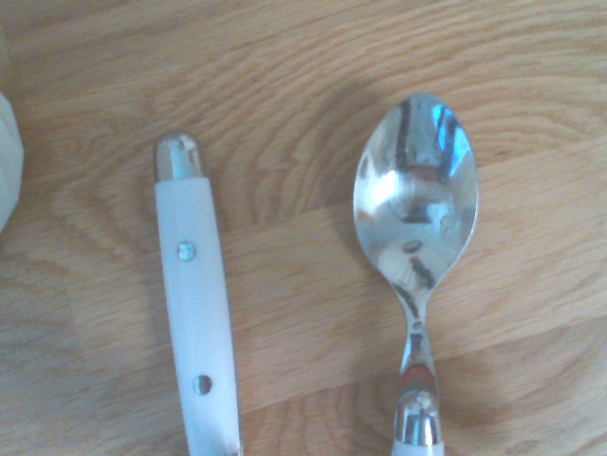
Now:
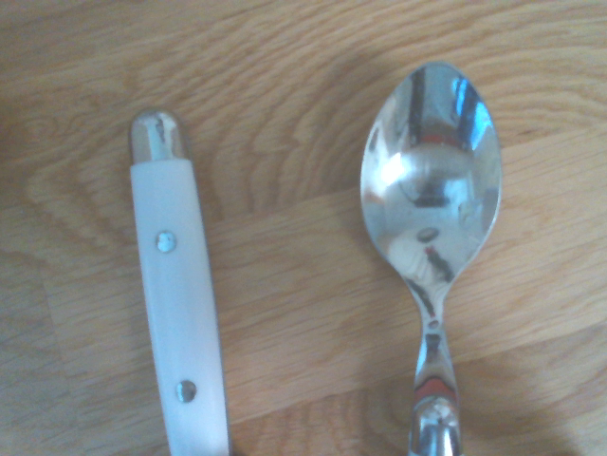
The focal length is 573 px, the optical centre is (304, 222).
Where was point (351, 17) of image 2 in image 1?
[345, 49]
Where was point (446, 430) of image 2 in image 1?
[427, 420]
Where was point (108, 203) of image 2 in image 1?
[126, 216]
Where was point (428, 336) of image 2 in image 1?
[412, 336]
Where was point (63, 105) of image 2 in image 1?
[84, 127]
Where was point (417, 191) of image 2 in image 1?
[403, 208]
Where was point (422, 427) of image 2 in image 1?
[406, 417]
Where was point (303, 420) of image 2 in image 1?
[301, 411]
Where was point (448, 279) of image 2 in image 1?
[430, 285]
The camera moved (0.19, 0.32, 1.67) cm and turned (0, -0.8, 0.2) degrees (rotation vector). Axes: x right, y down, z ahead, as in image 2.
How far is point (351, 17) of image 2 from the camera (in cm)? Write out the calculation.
In image 1: (345, 49)
Lens distortion: small
Without the rotation = (345, 49) rotated by (0, 0.8, -0.2) degrees = (352, 49)
Disparity in y = 49 - 17 = 32 px
Pixels from centre = 49 - 222 = -173 px
Depth = (focal length * move down - pixels from centre * move ahead) / disparity = (573 * 0.32 - (-173) * 1.67) / 32 = (183.36 - (-288.91)) / 32 = 472.27 / 32 = 14.8 cm
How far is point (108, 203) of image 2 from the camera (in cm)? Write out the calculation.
In image 1: (126, 216)
Lens distortion: small
Without the rotation = (126, 216) rotated by (0, 0.8, -0.2) degrees = (135, 217)
Disparity in x = 135 - 108 = 27 px
Pixels from centre = 135 - 304 = -169 px
Depth = (focal length * move right - pixels from centre * move ahead) / disparity = (573 * 0.19 - (-169) * 1.67) / 27 = (108.87 - (-282.23)) / 27 = 391.1 / 27 = 14.5 cm
